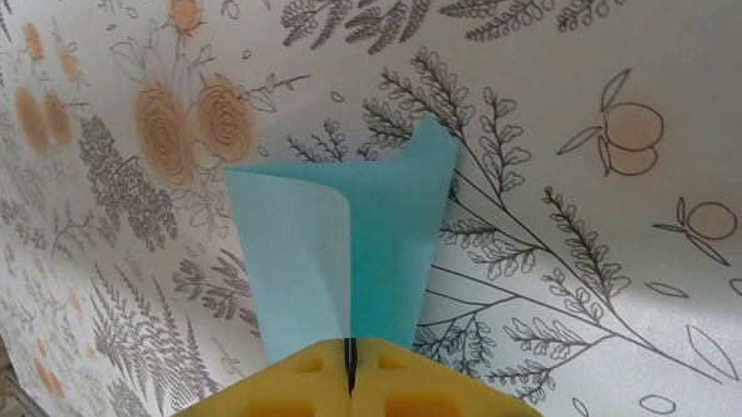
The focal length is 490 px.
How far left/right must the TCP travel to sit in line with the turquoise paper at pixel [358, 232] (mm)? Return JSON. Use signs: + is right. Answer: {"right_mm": 2}
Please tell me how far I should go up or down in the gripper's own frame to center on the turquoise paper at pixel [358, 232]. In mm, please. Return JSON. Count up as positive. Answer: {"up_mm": 14}
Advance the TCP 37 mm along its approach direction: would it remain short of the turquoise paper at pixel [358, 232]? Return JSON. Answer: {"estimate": false}
